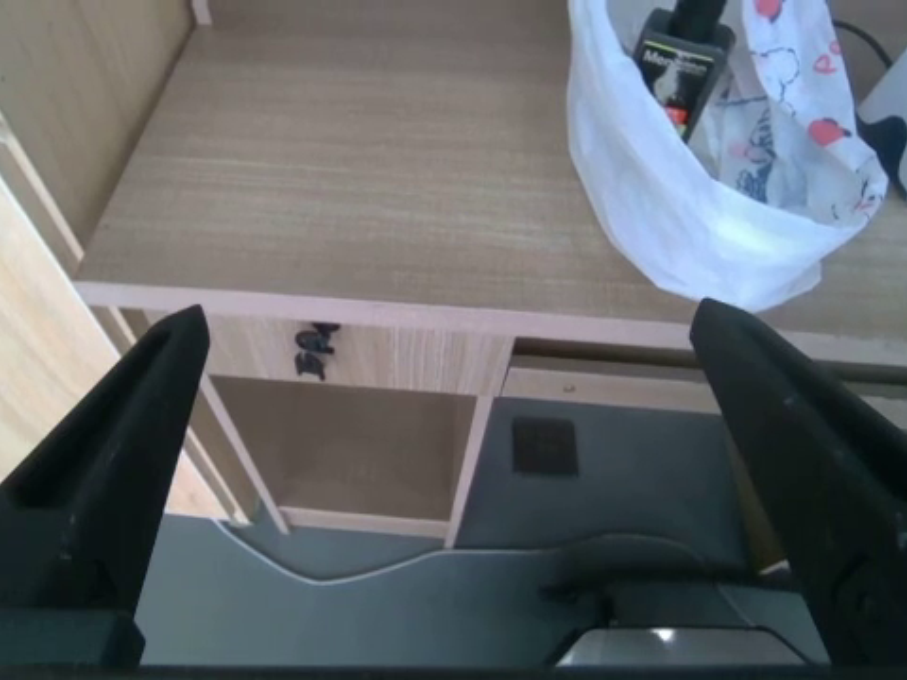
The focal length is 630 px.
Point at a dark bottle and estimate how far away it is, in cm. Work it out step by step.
Pixel: (684, 44)
Edge pixels: (640, 37), (717, 77)
Span in the image = sqrt((717 - 640)**2 + (77 - 37)**2) = 87 px
Real span ~ 5.9 cm
Depth = focal length * real span / span in the image = 630 * 5.9 / 87 = 42.7 cm
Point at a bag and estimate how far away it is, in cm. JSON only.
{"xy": [732, 237], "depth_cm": 34.7}
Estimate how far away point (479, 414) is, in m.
0.614
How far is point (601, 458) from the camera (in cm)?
111.5
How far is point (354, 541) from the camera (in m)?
1.039
